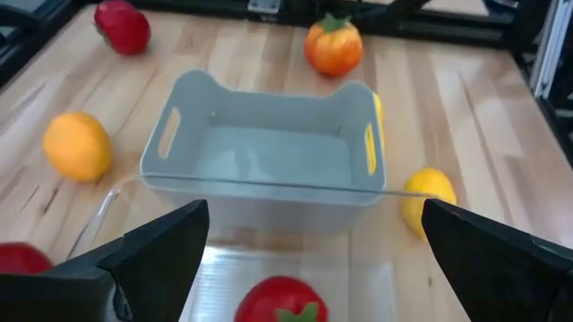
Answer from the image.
Relative to the gripper's current aim, how far over and up or down is the red toy tomato seen at column 281, row 300? Use centimetres. Left by 1.6 cm, down by 9.9 cm.
From this vantage point, how far off is the orange fruit seen at column 76, row 144? Use centimetres. 27.1 cm.
How far sideways must you move the gripper to be aligned with the red-orange round fruit seen at column 333, row 43? Use centimetres. Right by 4.6 cm.
